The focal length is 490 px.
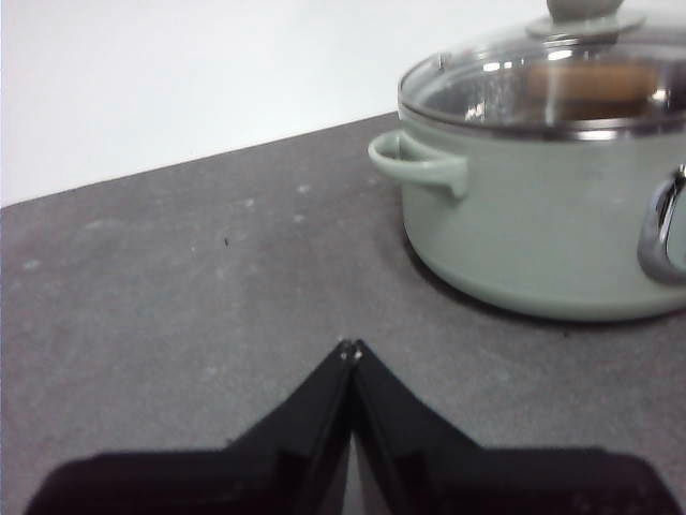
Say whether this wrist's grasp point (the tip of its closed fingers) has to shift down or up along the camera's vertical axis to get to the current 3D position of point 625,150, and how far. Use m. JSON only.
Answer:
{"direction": "up", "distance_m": 0.079}

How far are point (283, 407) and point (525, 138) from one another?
206mm

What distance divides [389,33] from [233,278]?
0.470 meters

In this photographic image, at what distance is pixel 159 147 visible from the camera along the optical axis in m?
0.729

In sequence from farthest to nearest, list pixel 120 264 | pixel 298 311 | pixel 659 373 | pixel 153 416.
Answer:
1. pixel 120 264
2. pixel 298 311
3. pixel 153 416
4. pixel 659 373

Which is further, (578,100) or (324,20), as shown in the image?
(324,20)

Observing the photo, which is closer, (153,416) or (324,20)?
(153,416)

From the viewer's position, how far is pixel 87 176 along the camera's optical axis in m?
0.724

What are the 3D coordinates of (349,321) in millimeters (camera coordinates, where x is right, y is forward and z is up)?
(-1, 366, -48)

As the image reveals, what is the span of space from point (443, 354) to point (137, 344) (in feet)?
0.780

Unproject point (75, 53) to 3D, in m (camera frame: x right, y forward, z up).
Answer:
(-0.364, 0.646, 0.271)

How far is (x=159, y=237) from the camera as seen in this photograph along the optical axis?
541 mm

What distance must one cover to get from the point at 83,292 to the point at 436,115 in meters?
0.374

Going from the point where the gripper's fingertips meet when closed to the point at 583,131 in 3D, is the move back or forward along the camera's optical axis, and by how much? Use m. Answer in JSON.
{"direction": "forward", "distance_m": 0.105}

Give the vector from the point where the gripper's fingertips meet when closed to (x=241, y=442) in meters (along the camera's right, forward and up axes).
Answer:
(-0.018, -0.051, -0.004)

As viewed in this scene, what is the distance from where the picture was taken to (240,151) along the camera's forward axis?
29.33 inches

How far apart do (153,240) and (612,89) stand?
1.517 feet

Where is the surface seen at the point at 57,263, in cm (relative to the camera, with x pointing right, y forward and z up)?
(-31.6, 52.7, -0.6)

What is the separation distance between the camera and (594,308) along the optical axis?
0.288 m

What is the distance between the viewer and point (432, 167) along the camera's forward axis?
28.0 cm

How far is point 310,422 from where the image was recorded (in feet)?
0.287

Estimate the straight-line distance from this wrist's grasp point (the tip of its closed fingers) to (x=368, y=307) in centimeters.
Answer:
24.4

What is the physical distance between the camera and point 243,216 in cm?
54.9

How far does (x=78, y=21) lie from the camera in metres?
0.629

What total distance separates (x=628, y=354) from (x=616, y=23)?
25.9 centimetres

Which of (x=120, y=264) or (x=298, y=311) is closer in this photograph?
(x=298, y=311)

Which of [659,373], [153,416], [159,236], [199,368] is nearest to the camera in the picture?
[659,373]
